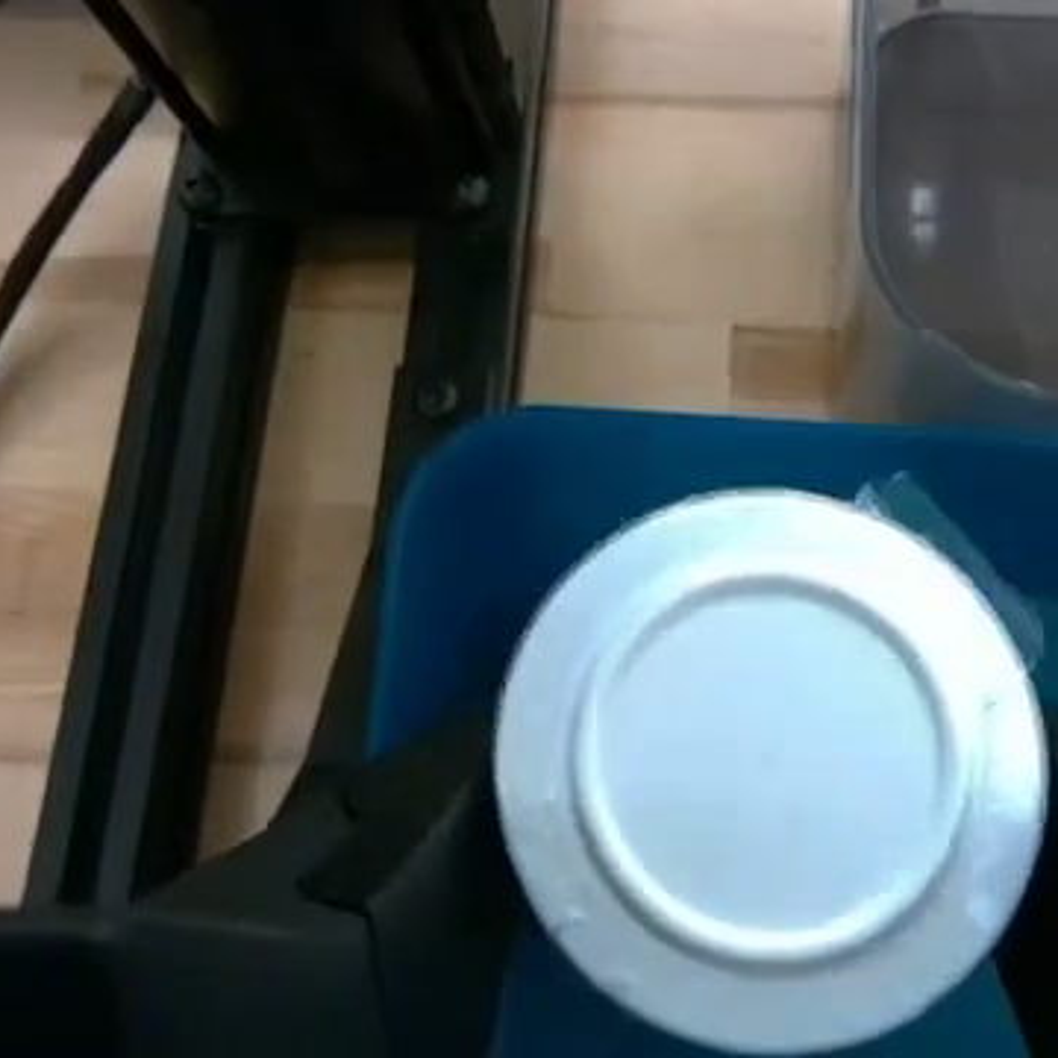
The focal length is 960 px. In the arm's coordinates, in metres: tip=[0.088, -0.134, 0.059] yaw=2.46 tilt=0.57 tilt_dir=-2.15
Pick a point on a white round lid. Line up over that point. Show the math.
White round lid: pixel (771, 762)
Spot straight below the gripper: (740, 704)
Gap right in the picture ≈ 0.001 m
Gap up in the picture ≈ -0.007 m
Picture right, in the arm's axes = (cos(yaw), sin(yaw)) = (cos(2.46), sin(2.46)) = (-0.777, 0.630)
Picture up, in the arm's axes = (-sin(yaw), cos(yaw)) = (-0.630, -0.777)
Move = gap right * picture right + gap up * picture up = 0.001 * (-0.777, 0.630) + (-0.007) * (-0.630, -0.777) = (0.004, 0.006) m
Goal = tip + move = (0.088, -0.134) + (0.004, 0.006) = (0.092, -0.128) m
Distance to move = sqrt(0.004^2 + 0.006^2) = 0.007 m
Lined up already (within 0.02 m)? 0.007 < 0.02, so yes
